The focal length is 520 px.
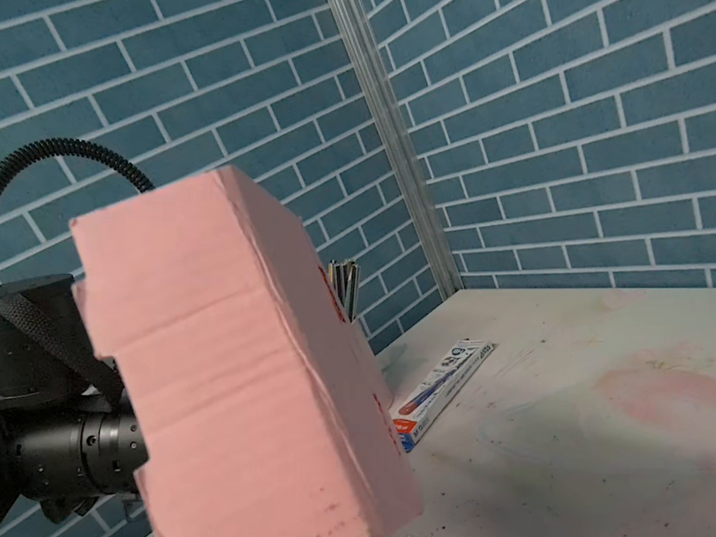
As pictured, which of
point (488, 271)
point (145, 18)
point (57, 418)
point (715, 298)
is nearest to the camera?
point (57, 418)

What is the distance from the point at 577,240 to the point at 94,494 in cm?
65.2

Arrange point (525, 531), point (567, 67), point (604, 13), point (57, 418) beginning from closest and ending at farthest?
point (57, 418)
point (525, 531)
point (604, 13)
point (567, 67)

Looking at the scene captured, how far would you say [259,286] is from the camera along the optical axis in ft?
0.43

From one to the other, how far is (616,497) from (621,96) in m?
0.43

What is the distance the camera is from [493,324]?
0.72 meters

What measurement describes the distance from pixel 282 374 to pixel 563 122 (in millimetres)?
651

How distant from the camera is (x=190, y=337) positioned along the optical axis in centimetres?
12.5

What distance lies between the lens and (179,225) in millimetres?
137

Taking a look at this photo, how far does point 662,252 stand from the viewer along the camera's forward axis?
0.64 m

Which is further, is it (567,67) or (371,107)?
(371,107)

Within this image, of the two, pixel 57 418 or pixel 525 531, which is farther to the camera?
pixel 525 531

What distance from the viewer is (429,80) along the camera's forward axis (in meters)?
0.83

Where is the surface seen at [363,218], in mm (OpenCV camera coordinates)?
(13, -69, 900)

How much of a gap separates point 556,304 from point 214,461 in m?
0.66

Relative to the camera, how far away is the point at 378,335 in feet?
2.97

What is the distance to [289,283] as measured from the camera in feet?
0.46

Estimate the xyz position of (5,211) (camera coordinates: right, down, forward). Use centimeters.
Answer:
(-40.2, -5.4, 64.4)

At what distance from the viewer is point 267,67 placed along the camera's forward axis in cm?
82.7

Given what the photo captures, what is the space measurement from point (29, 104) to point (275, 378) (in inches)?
26.92

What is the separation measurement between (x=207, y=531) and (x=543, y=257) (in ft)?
2.49

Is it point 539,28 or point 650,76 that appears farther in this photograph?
point 539,28

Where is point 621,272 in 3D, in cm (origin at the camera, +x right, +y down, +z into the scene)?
(35.7, 0.9, 69.7)
